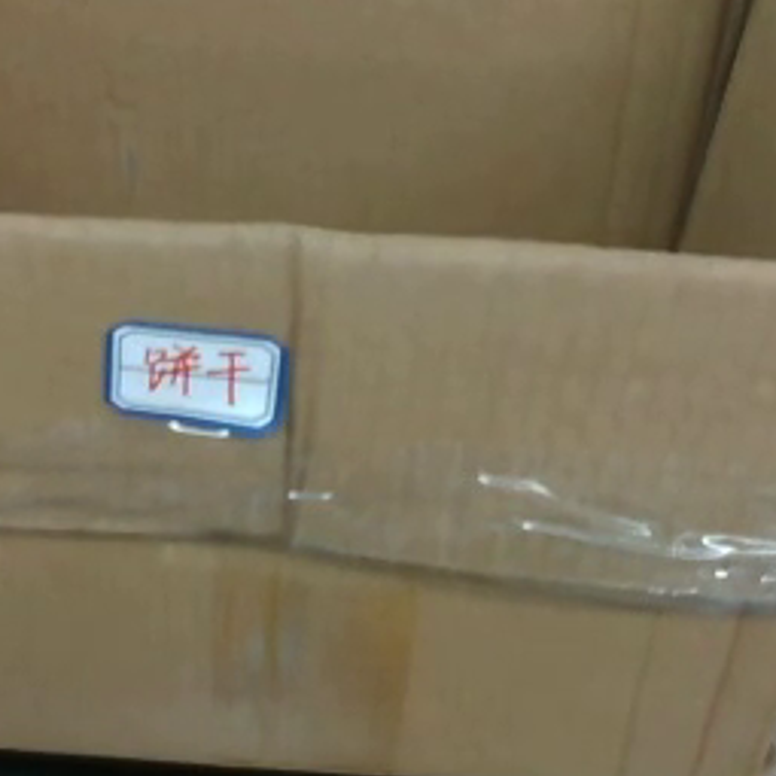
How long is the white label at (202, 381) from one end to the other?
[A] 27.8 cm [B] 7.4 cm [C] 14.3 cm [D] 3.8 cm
[D] 3.8 cm
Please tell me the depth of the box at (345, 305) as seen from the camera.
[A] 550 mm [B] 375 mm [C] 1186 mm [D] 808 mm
[B] 375 mm
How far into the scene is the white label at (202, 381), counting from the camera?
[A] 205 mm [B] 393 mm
[B] 393 mm
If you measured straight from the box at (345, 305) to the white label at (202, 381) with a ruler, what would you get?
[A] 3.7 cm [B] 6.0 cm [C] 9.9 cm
[A] 3.7 cm
